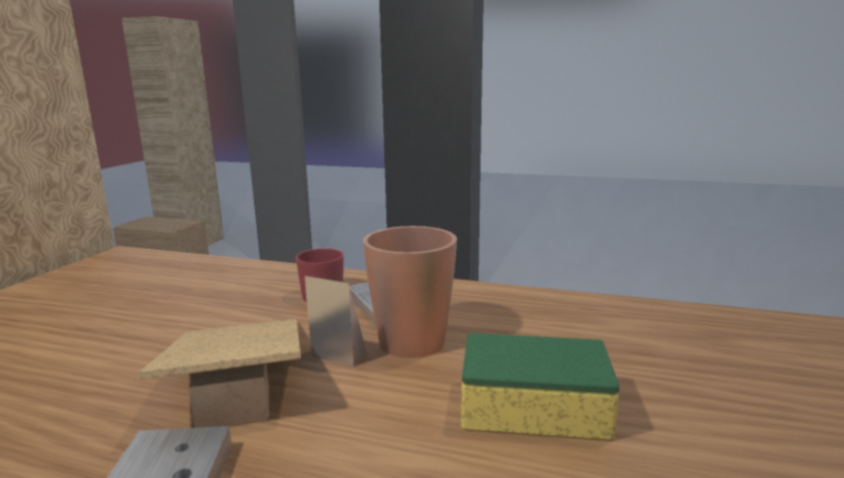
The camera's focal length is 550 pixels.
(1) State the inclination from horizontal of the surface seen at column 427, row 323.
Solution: 83 degrees
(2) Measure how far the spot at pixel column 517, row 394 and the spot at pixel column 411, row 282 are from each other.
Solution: 4.9 inches
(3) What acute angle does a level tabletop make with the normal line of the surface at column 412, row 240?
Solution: 3 degrees
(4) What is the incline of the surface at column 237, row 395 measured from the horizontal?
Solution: 90 degrees
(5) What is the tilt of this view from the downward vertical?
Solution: 73 degrees
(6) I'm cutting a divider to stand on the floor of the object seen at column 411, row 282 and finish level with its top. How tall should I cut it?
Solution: 3.6 inches
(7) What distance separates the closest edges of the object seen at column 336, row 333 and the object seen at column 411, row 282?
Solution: 0.6 inches
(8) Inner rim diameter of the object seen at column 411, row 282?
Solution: 2.8 inches
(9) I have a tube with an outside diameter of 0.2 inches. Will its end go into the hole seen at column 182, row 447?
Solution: yes
